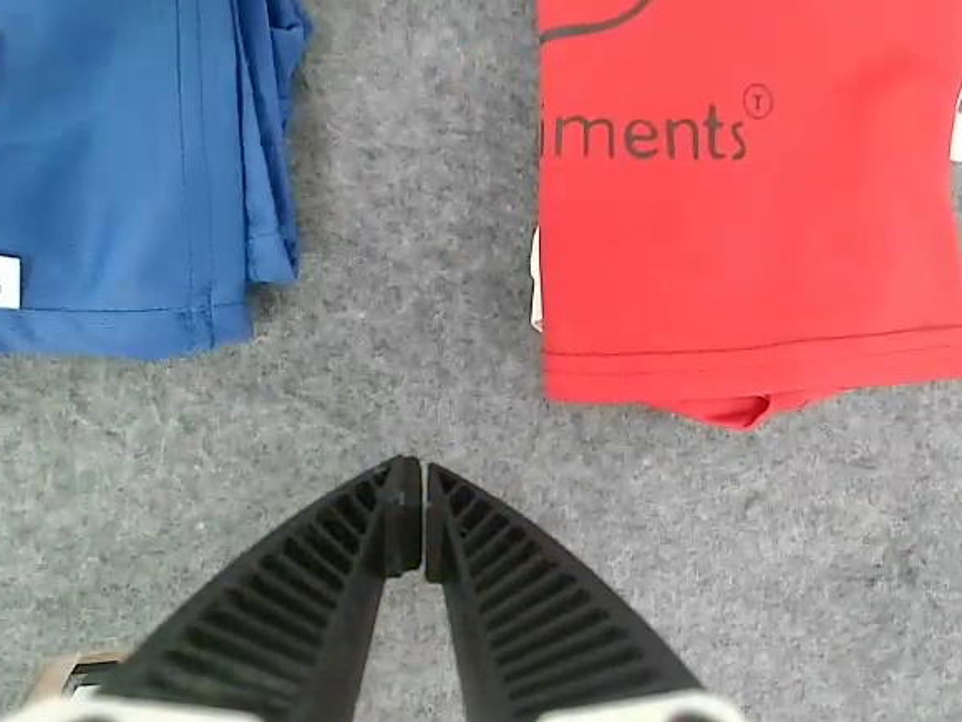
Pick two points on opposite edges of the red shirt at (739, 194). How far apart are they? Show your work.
Actual size ~ 13.5 cm
Opposite edges: (539, 194), (949, 194)
Apparent size = 949 - 539 = 410 px
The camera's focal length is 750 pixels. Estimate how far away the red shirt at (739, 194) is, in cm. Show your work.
Depth = focal length * actual size / apparent size = 750 * 13.5 / 410 = 24.7 cm
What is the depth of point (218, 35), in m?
0.22
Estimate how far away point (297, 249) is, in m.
0.25
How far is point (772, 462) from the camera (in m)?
0.30
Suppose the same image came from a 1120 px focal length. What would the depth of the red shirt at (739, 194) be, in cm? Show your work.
Depth = focal length * actual size / apparent size = 1120 * 13.5 / 410 = 36.9 cm
